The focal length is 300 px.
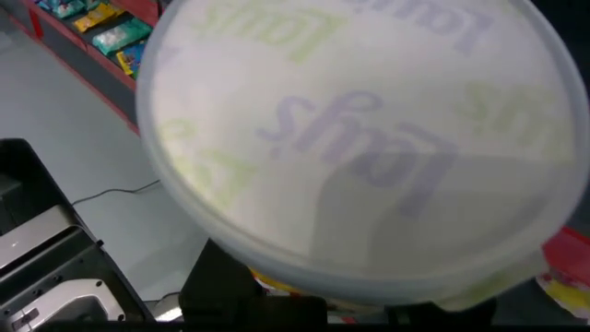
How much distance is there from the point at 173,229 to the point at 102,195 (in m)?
0.422

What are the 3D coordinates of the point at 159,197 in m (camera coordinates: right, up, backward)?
(-0.617, -0.142, -1.387)

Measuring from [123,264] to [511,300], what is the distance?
130.3cm

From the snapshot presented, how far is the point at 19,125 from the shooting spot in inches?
65.44

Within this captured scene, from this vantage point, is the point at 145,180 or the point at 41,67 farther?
the point at 41,67

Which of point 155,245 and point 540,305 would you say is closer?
point 540,305

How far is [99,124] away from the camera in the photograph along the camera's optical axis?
5.352 feet

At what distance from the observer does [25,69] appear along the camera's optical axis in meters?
1.895

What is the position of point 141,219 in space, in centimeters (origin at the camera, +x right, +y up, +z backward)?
(-67.7, -23.2, -134.6)

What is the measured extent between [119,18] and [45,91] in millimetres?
949

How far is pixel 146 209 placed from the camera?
4.479ft

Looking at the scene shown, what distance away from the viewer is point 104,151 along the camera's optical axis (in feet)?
5.055

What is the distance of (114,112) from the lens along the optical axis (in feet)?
5.442

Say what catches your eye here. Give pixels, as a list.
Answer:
- translucent white plastic lid (359,158)

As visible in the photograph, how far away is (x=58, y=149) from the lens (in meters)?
1.567

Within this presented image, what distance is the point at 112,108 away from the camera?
1586 mm

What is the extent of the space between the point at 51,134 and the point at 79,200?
0.500m
